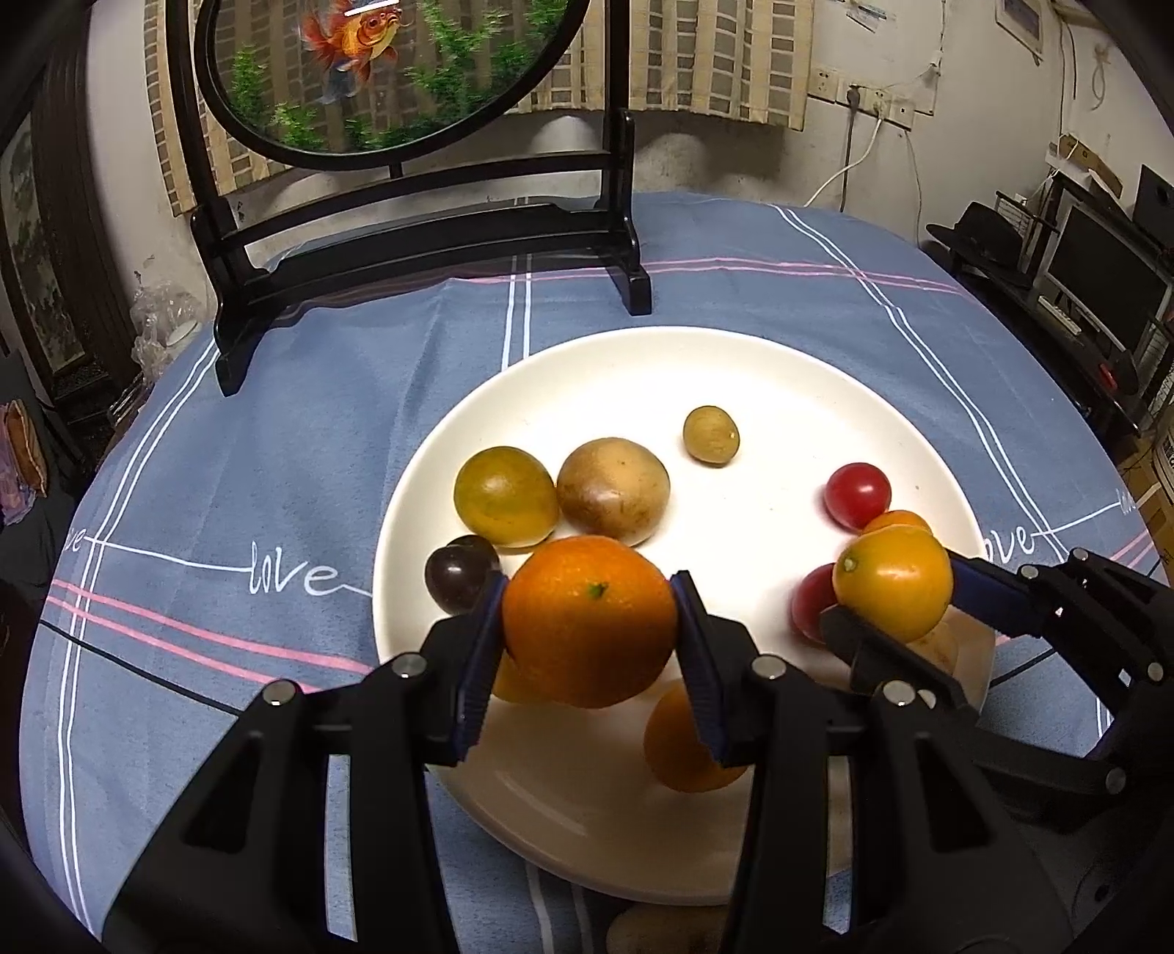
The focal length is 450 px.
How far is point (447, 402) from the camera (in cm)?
24.8
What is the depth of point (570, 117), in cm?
73.0
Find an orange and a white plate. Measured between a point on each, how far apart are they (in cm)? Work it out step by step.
Orange: at (588, 614), depth ~ 9.5 cm
White plate: at (560, 783), depth ~ 12.0 cm
Gap across the image ~ 7.1 cm
Depth gap = 12.0 - 9.5 = 2.5 cm
Distance = sqrt(gap across the image**2 + depth gap**2) = sqrt(7.1**2 + 2.5**2) = 7.5 cm
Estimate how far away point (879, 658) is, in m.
0.094
